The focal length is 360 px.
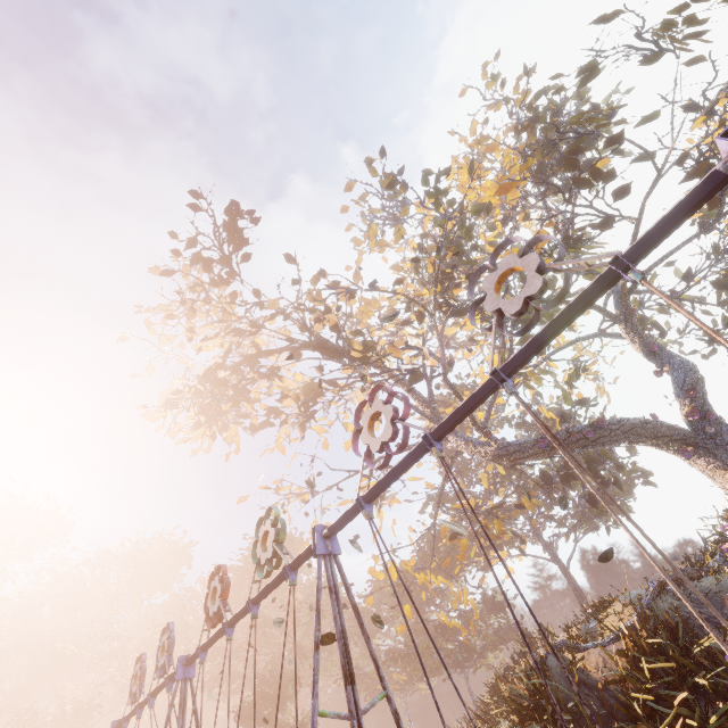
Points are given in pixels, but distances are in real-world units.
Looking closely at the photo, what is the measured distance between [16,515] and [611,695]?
243 ft

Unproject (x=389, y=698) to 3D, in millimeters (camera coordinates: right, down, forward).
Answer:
(303, 3972, 4316)

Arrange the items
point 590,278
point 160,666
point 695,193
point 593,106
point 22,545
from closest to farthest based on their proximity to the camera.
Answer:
point 695,193
point 160,666
point 590,278
point 593,106
point 22,545

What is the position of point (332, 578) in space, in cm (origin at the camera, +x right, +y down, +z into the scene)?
(-43, 294, 499)

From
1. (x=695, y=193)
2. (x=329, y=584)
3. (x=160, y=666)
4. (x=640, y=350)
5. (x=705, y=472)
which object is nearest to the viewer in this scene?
(x=695, y=193)

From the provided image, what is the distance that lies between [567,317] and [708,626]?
231 centimetres

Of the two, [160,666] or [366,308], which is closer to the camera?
[160,666]

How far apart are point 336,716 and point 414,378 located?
42.1 feet

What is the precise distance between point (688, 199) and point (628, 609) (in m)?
12.6

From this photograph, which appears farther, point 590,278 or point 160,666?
point 590,278

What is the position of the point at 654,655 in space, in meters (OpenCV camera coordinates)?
(6.46, 6.49, 8.09)

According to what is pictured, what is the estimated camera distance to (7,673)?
136 feet

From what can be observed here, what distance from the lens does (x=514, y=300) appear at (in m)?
3.83

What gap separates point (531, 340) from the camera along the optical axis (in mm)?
3529

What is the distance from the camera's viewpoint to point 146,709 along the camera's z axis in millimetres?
63375

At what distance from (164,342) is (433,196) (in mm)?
17358

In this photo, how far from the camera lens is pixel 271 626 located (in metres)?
40.3

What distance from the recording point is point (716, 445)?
44.8ft

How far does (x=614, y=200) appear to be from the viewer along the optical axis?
15.0 meters

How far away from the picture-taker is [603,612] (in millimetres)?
11273

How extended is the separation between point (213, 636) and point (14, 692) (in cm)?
5580

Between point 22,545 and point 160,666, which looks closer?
point 160,666

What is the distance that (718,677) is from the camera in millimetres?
7531
